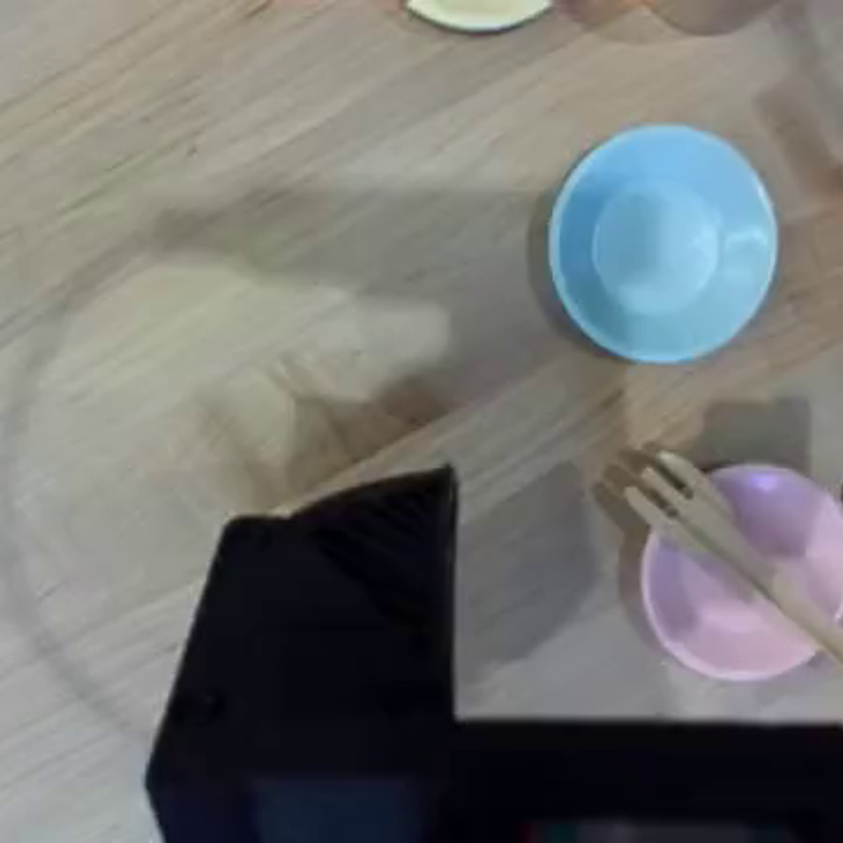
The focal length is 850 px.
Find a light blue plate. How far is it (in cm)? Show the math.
Position in the image: (663, 214)
Edges: (662, 127), (662, 361)
Size in the image = 361 - 127 = 234 px
Physical size ≈ 7.8 cm
Distance from the camera = focal length · physical size / size in the image = 850 · 7.8 / 234 = 28.3 cm
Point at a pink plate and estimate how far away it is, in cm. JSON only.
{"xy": [727, 633], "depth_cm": 31.3}
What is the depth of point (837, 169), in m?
0.304
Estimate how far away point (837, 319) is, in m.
0.310
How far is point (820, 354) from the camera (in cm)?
31.1
